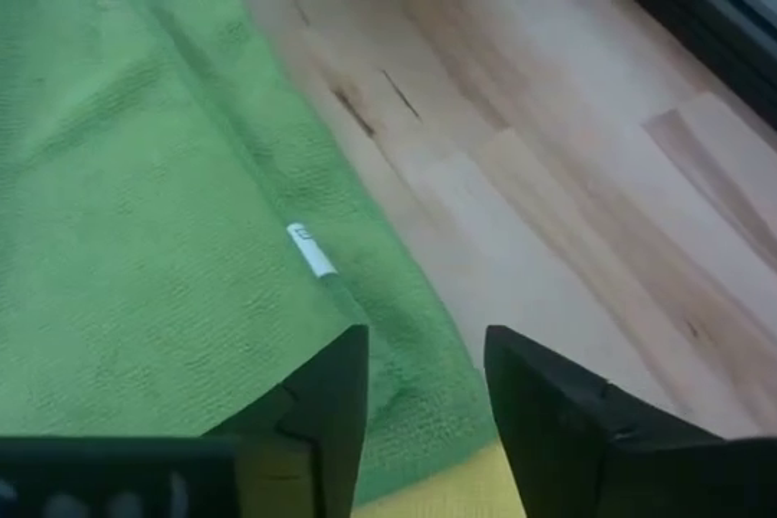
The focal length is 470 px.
Input: Answer with one object name: which is farther from the gripper's fingertips, the cloth at pixel (130, 153) or the small white label?
Output: cloth
Input: Which direction, right or left, gets the yellow towel at pixel (469, 491) over to the small white label?
Output: left
Input: The yellow towel at pixel (469, 491) doesn't move. Which direction in the frame, up or down, does the cloth at pixel (130, 153) have to travel to reach it?
Output: down
